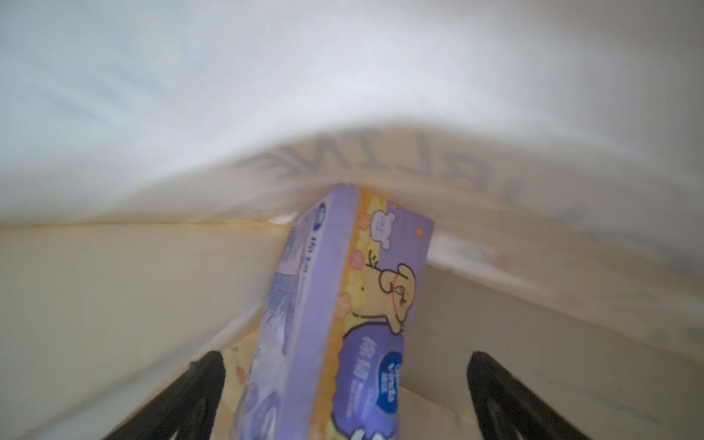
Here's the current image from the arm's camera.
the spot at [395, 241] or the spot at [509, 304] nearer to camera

spot at [395, 241]

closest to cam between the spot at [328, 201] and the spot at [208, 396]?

spot at [208, 396]

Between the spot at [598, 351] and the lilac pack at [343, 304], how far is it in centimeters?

14.7

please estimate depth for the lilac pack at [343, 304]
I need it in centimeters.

9.8

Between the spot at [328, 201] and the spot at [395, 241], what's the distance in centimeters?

3.5

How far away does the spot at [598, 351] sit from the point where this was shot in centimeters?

13.4

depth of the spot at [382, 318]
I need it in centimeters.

10.3

